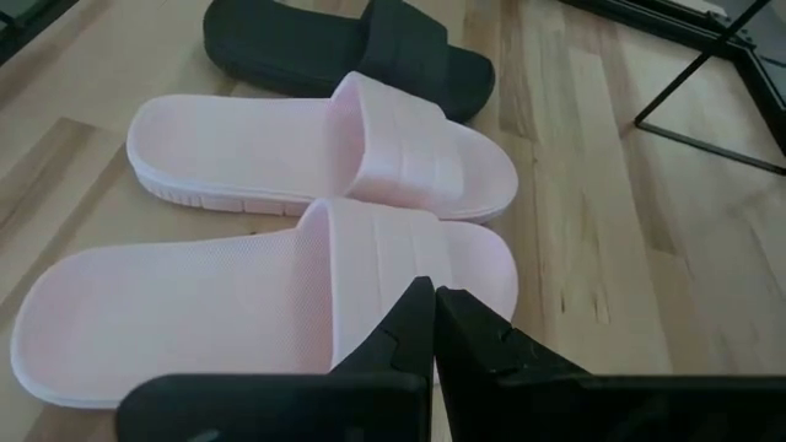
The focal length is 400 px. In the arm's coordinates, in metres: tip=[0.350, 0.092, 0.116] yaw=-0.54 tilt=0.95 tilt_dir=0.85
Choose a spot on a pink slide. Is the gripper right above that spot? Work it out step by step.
Pink slide: at (407, 265)
Where the gripper would land: (353, 384)
Error right in the image: about 0.016 m
Error up in the image: about 0.048 m
Image right, in the arm's axes = (cos(yaw), sin(yaw)) = (cos(-0.54), sin(-0.54)) = (0.858, -0.514)
Image up, in the arm's axes = (-sin(yaw), cos(yaw)) = (0.514, 0.858)
Move = error right * image right + error up * image up = 0.016 * (0.858, -0.514) + 0.048 * (0.514, 0.858) = (0.038, 0.033) m
Target = tip + move = (0.350, 0.092) + (0.038, 0.033) = (0.388, 0.125) m
Distance to move = sqrt(0.038^2 + 0.033^2) = 0.050 m
Lined up (within 0.02 m)? 0.050 >= 0.02, so no
